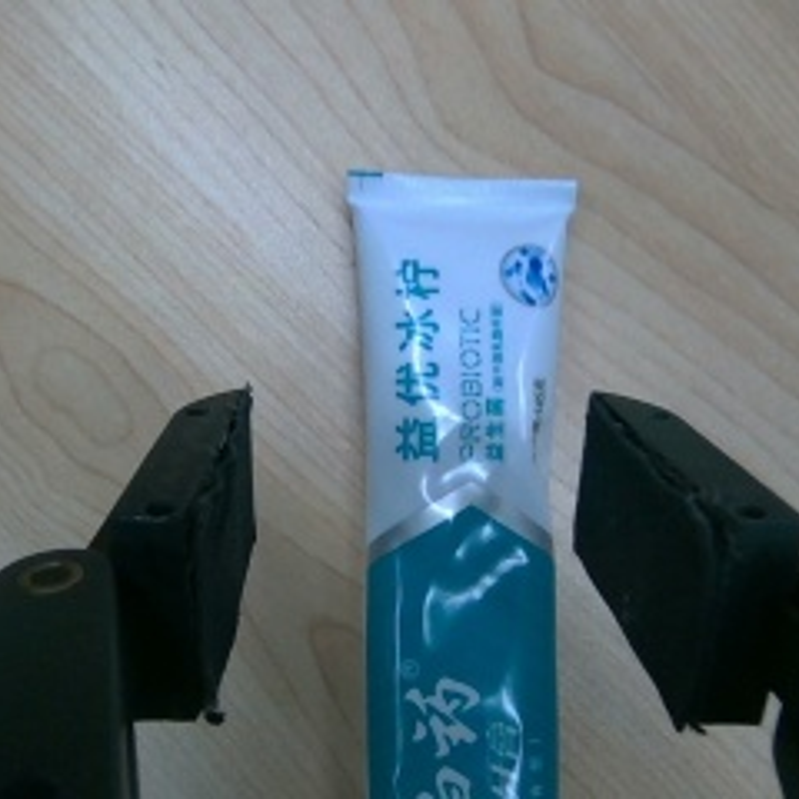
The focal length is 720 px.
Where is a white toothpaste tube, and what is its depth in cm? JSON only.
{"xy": [461, 241], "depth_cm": 13.9}
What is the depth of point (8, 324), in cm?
14.8
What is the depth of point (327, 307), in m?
0.150
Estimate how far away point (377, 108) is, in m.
0.154
